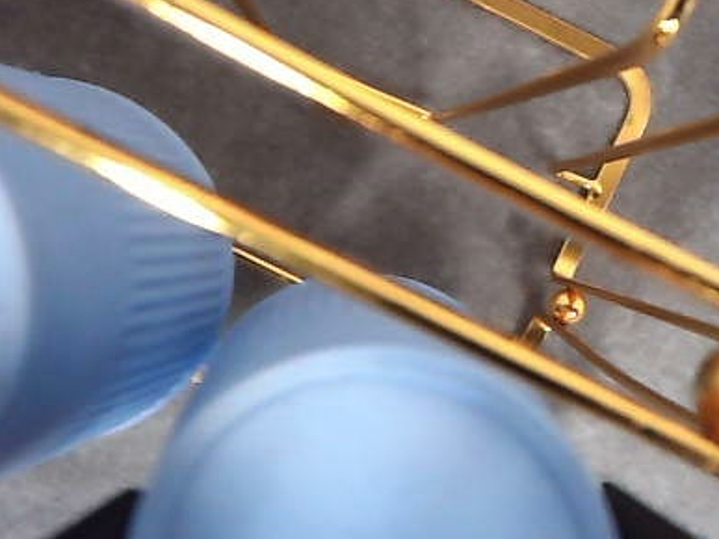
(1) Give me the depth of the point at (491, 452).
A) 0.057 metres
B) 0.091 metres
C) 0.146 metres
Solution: B) 0.091 metres
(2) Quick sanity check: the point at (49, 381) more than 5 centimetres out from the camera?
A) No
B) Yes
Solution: B) Yes
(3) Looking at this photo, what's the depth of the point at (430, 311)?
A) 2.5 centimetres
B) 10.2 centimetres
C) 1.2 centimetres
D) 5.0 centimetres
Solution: B) 10.2 centimetres
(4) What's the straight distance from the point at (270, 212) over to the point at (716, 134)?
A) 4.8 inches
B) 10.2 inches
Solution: A) 4.8 inches
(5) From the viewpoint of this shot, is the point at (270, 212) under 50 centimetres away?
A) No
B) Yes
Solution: B) Yes
